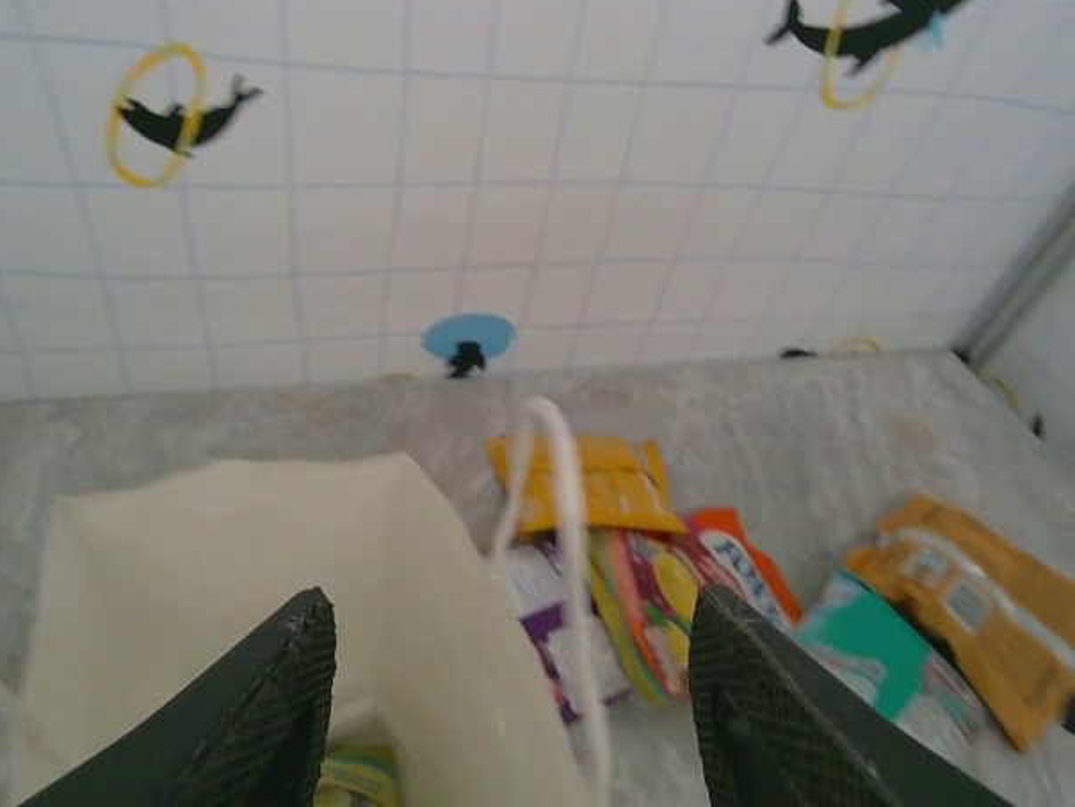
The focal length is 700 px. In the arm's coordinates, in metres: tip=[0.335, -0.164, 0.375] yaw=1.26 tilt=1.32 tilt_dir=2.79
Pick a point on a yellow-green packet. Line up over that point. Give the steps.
Yellow-green packet: at (356, 775)
Spot straight below the gripper: below the image
Offset right in the image ≈ -0.034 m
Offset up in the image ≈ 0.090 m
Image right, in the arm's axes = (cos(yaw), sin(yaw)) = (cos(1.26), sin(1.26)) = (0.306, 0.952)
Image up, in the arm's axes = (-sin(yaw), cos(yaw)) = (-0.952, 0.306)
Move = offset right × image right + offset up × image up = -0.034 × (0.306, 0.952) + 0.090 × (-0.952, 0.306) = (-0.096, -0.005) m
Goal = tip + move = (0.335, -0.164) + (-0.096, -0.005) = (0.239, -0.169) m
Distance to move = √((-0.096)² + (-0.005)²) = 0.096 m
Lined up to begin with (within 0.02 m)? 0.096 ≥ 0.02, so no
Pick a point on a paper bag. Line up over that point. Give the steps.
Paper bag: at (202, 540)
Spot straight below the gripper: below the image
Offset right in the image ≈ -0.093 m
Offset up in the image ≈ 0.101 m
Image right, in the arm's axes = (cos(yaw), sin(yaw)) = (cos(1.26), sin(1.26)) = (0.306, 0.952)
Image up, in the arm's axes = (-sin(yaw), cos(yaw)) = (-0.952, 0.306)
Move = offset right × image right + offset up × image up = -0.093 × (0.306, 0.952) + 0.101 × (-0.952, 0.306) = (-0.125, -0.058) m
Goal = tip + move = (0.335, -0.164) + (-0.125, -0.058) = (0.210, -0.222) m
Distance to move = √((-0.125)² + (-0.058)²) = 0.138 m
Lined up to begin with (within 0.02 m)? 0.138 ≥ 0.02, so no
